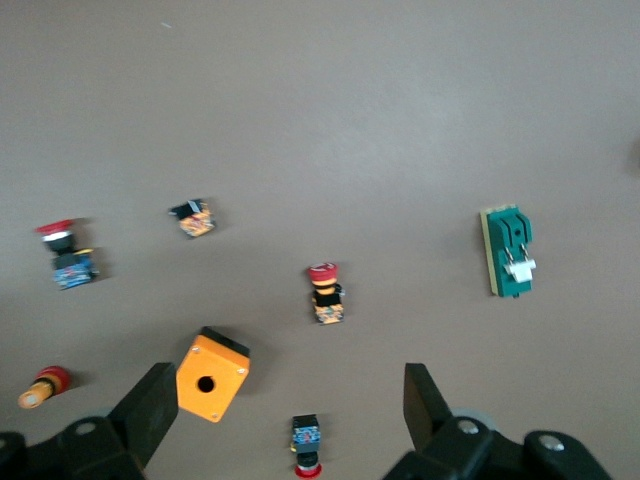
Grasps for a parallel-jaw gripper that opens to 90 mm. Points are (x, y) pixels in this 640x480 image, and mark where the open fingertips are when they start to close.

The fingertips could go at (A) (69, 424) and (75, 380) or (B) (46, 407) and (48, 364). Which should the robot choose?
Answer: B

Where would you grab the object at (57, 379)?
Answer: [[32, 371], [64, 398]]

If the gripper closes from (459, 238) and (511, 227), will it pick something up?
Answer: No

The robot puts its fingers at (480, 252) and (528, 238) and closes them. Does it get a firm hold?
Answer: Yes

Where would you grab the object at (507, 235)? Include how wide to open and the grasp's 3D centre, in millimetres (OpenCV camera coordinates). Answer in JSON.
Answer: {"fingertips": [[479, 259], [531, 247]], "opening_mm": 77, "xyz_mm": [252, 13, 532]}

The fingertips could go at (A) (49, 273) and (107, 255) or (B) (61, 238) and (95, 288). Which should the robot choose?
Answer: A

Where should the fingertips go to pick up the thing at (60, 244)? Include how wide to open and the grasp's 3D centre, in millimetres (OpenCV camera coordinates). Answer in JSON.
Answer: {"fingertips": [[53, 218], [88, 285]], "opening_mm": 90, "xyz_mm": [-308, 11, 470]}

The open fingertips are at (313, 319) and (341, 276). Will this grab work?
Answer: Yes

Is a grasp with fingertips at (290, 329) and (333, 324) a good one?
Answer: No

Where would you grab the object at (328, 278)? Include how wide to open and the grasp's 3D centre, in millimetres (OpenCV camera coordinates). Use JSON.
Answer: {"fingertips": [[305, 295], [349, 287]], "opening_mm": 59, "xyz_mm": [6, 62, 517]}

